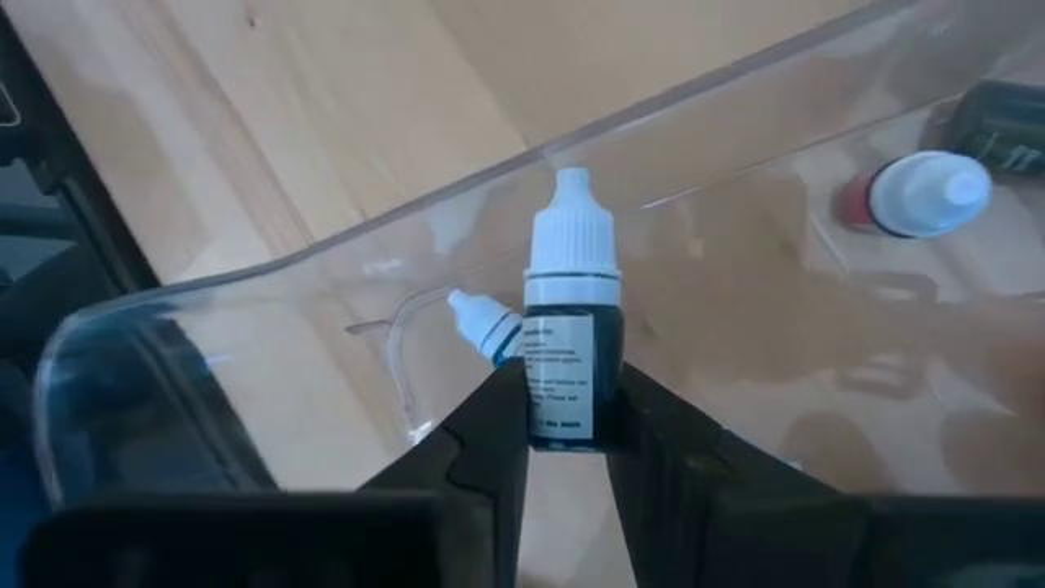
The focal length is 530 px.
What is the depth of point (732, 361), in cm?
16.2
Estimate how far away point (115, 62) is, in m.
0.248
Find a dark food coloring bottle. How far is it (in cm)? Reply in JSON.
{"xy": [572, 350], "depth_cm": 9.1}
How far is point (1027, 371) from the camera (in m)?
0.135
